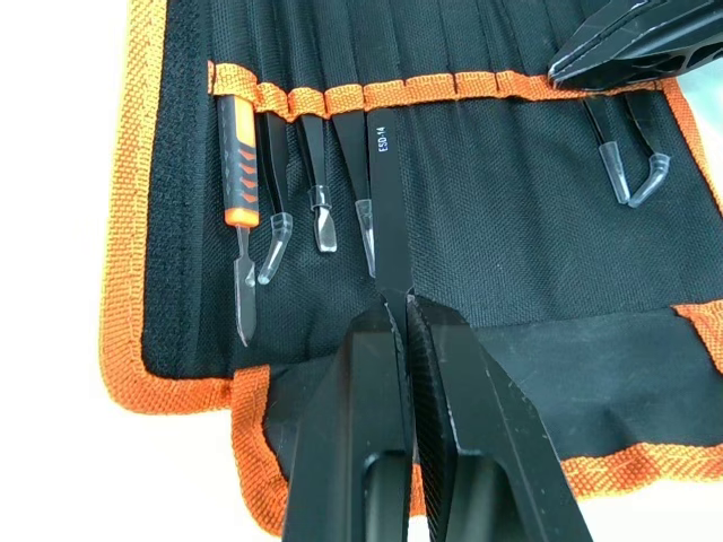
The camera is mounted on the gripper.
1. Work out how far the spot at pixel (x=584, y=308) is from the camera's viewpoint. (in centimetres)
Roughly 14.2cm.
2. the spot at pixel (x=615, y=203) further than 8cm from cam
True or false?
True
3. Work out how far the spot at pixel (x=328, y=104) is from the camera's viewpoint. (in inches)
Looks like 6.1in.
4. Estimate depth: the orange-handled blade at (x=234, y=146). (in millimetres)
Around 135mm.
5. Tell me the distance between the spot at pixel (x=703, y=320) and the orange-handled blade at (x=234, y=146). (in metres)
I'd say 0.159m.
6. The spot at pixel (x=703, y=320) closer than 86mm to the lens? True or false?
False
